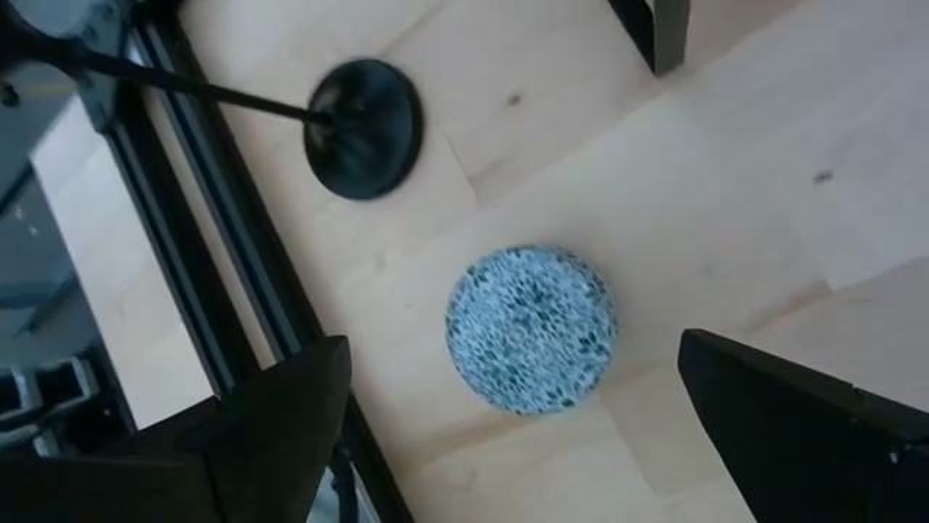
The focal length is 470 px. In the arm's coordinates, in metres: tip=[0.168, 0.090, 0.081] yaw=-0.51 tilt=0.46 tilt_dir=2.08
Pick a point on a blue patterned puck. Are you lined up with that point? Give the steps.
Blue patterned puck: pixel (530, 330)
Going straight down, the gripper lands at: (570, 297)
Gap right in the picture ≈ -0.015 m
Gap up in the picture ≈ -0.014 m
Picture right, in the arm's axes = (cos(yaw), sin(yaw)) = (cos(-0.51), sin(-0.51)) = (0.873, -0.488)
Picture up, in the arm's axes = (-sin(yaw), cos(yaw)) = (0.488, 0.873)
Move = gap right · picture right + gap up · picture up = -0.015 · (0.873, -0.488) + (-0.014) · (0.488, 0.873) = (-0.020, -0.005) m
Goal = tip + move = (0.168, 0.090) + (-0.020, -0.005) = (0.148, 0.085) m
Length of the move = √((-0.020)² + (-0.005)²) = 0.021 m
Lined up (within 0.02 m)? 0.021 ≥ 0.02, so no
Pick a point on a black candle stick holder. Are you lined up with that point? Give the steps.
Black candle stick holder: pixel (363, 128)
Going straight down, the gripper lands at: (570, 297)
Gap right in the picture ≈ -0.112 m
Gap up in the picture ≈ 0.074 m
Picture right, in the arm's axes = (cos(yaw), sin(yaw)) = (cos(-0.51), sin(-0.51)) = (0.873, -0.488)
Picture up, in the arm's axes = (-sin(yaw), cos(yaw)) = (0.488, 0.873)
Move = gap right · picture right + gap up · picture up = -0.112 · (0.873, -0.488) + 0.074 · (0.488, 0.873) = (-0.062, 0.119) m
Goal = tip + move = (0.168, 0.090) + (-0.062, 0.119) = (0.106, 0.209) m
Length of the move = √((-0.062)² + 0.119²) = 0.134 m
Lined up (within 0.02 m)? 0.134 ≥ 0.02, so no
